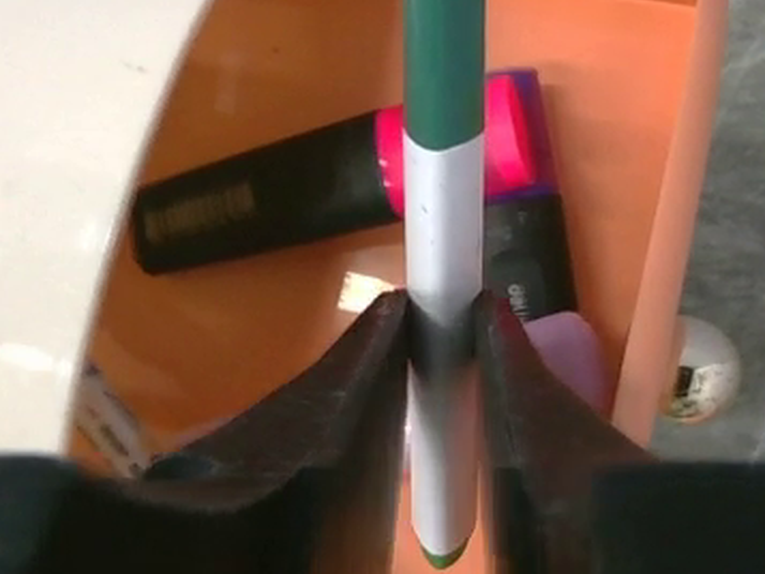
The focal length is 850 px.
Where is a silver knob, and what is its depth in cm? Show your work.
Position in the image: (701, 373)
Edge pixels: (693, 423), (715, 327)
Size in the image = sqrt((715 - 693)**2 + (423 - 327)**2) = 98 px
Physical size ~ 2.0 cm
Depth = focal length * physical size / size in the image = 850 * 2.0 / 98 = 17.3 cm
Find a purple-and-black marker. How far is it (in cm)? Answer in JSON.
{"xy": [523, 245], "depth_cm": 19.8}
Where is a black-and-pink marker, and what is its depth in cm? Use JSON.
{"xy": [273, 198], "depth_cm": 20.2}
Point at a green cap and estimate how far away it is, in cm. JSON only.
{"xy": [446, 41], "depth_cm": 11.6}
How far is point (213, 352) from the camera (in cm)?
21.9
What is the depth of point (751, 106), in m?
0.39
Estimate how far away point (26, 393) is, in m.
0.15
